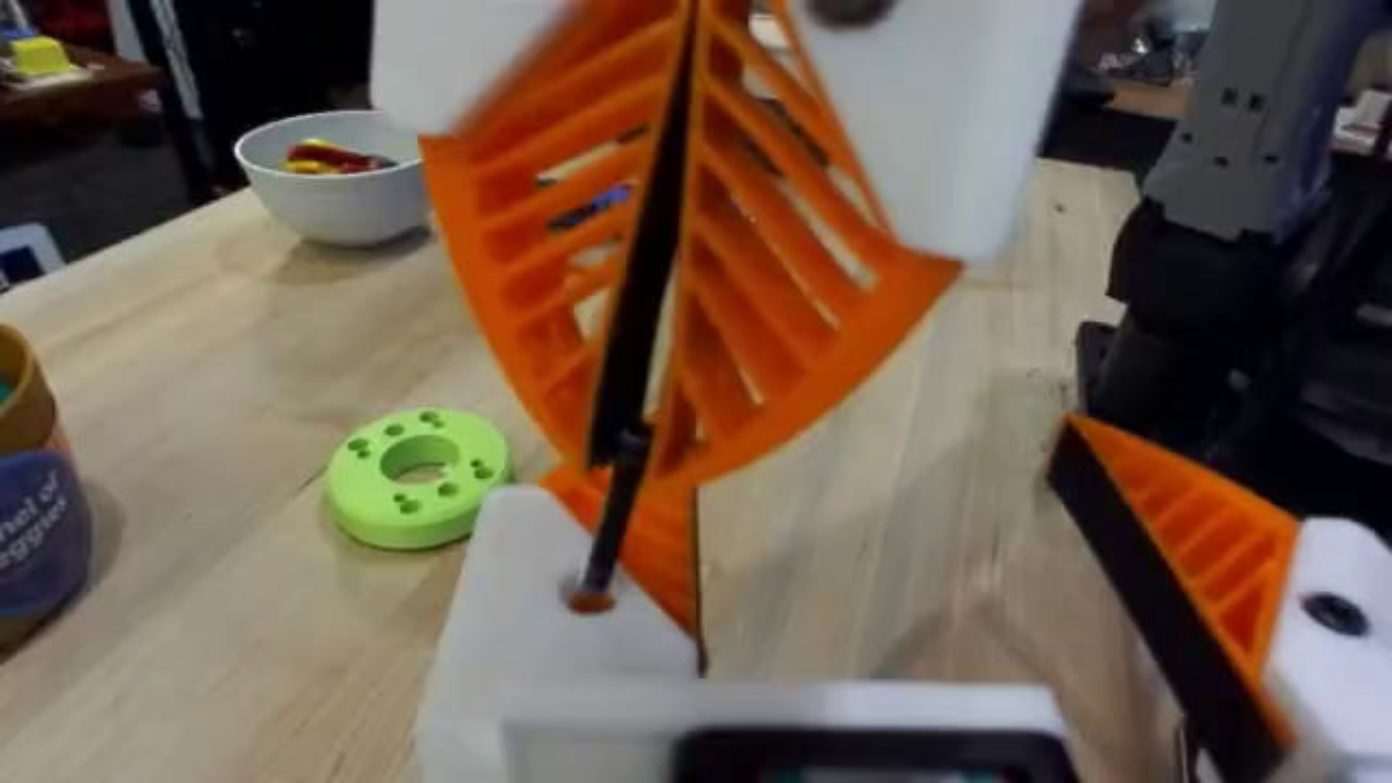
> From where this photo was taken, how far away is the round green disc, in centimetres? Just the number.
41.6
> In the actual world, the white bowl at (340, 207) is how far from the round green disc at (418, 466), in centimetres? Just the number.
25.1
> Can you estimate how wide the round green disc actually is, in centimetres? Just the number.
8.6
